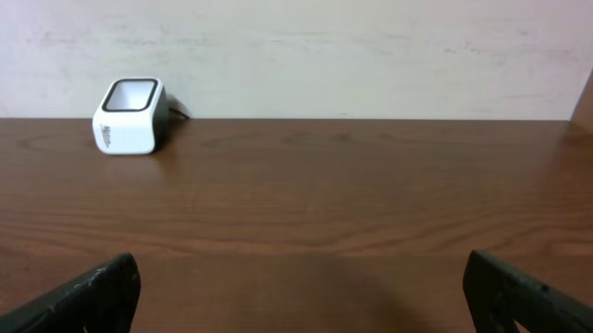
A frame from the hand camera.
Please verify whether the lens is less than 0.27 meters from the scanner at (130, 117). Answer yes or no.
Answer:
no
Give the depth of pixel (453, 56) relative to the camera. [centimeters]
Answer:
approx. 55.6 centimeters
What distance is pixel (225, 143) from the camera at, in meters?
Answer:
approx. 0.518 meters
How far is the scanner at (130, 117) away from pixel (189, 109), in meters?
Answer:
approx. 0.149 meters
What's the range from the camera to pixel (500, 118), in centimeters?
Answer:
approx. 61.5 centimeters
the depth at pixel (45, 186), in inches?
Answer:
approx. 16.2 inches
